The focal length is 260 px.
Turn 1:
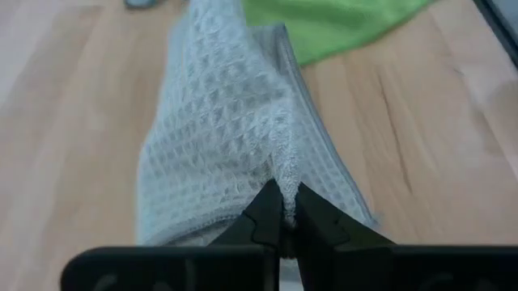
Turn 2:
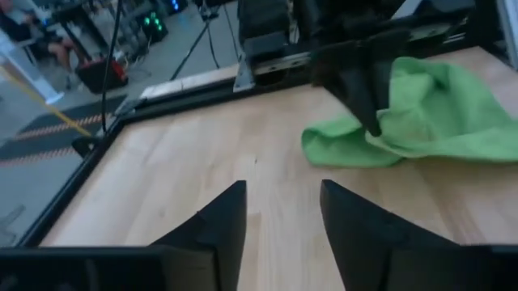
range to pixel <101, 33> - 3756 mm
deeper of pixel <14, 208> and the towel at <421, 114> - pixel <14, 208>
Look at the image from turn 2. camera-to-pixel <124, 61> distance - 3772 mm
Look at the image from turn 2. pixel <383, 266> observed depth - 62 mm
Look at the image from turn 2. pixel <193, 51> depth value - 3831 mm
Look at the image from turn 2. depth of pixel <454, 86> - 340 mm
